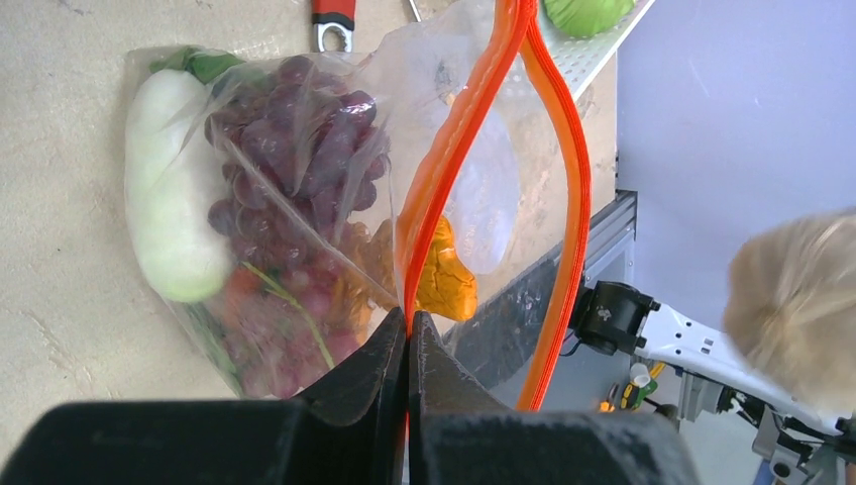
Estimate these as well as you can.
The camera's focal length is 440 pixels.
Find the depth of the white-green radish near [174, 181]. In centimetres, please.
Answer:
~23.0 cm
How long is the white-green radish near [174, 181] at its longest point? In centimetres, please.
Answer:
~13.0 cm
